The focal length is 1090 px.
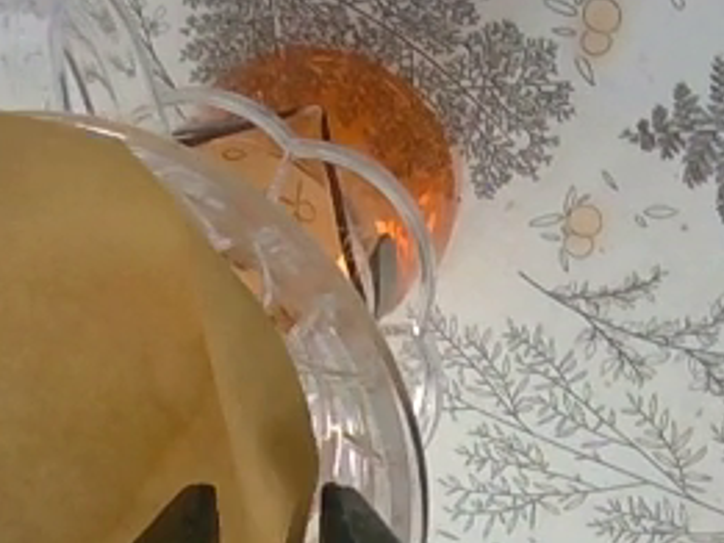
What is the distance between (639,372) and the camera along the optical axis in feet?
1.15

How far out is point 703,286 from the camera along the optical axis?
0.34 m

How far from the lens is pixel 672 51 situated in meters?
0.32

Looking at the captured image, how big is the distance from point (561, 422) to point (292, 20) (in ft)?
0.50

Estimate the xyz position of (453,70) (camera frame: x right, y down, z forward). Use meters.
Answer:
(0.027, -0.059, 0.334)

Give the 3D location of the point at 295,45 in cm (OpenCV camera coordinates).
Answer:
(-2.1, -6.8, 33.9)

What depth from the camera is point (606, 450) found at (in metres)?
0.36

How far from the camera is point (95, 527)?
186mm

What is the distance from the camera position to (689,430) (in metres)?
0.35

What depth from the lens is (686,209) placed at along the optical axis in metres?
0.33

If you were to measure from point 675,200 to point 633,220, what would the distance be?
0.043 ft

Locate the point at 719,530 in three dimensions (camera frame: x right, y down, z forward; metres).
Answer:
(0.117, 0.086, 0.359)

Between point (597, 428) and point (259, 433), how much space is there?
237mm

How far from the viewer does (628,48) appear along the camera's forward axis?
32.5 centimetres

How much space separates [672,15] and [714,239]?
0.07 m

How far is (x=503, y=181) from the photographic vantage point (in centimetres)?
34.0
